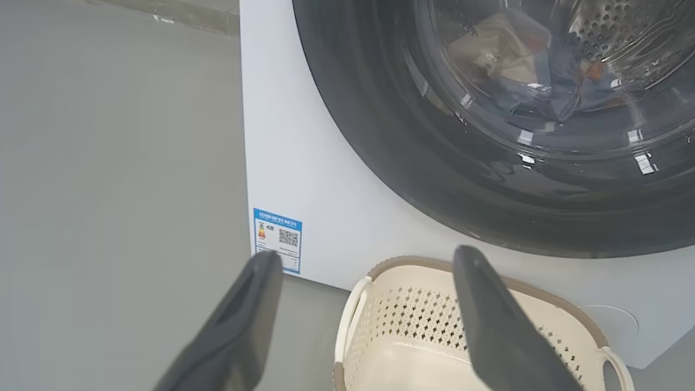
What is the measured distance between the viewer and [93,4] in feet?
3.93

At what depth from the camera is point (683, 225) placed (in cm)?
35.0

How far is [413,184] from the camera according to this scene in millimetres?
413

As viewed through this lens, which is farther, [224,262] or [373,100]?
[224,262]

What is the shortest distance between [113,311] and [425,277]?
15.54 inches

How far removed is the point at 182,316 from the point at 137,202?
0.23 metres

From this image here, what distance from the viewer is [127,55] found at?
102.3 cm

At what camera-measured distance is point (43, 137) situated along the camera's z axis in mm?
791

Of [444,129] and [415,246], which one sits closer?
[444,129]

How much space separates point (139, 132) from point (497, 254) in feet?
2.25

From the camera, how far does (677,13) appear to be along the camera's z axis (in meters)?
0.33

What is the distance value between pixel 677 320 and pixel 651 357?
8.2 cm

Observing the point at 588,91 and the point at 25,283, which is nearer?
the point at 588,91

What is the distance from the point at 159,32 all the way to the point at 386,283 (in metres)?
0.95

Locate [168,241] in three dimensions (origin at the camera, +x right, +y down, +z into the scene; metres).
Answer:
(-0.261, 0.068, 0.654)

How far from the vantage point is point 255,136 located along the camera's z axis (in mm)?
475

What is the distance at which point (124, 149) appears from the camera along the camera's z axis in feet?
2.61

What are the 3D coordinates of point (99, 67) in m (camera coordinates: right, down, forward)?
(-0.549, -0.285, 0.978)

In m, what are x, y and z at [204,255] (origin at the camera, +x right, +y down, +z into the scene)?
(-0.205, 0.088, 0.644)

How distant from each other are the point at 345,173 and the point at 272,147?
85 mm

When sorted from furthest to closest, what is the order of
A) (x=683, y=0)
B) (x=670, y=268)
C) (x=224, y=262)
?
(x=224, y=262), (x=670, y=268), (x=683, y=0)

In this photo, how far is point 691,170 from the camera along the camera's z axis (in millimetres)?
333

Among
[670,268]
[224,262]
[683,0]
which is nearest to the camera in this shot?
[683,0]
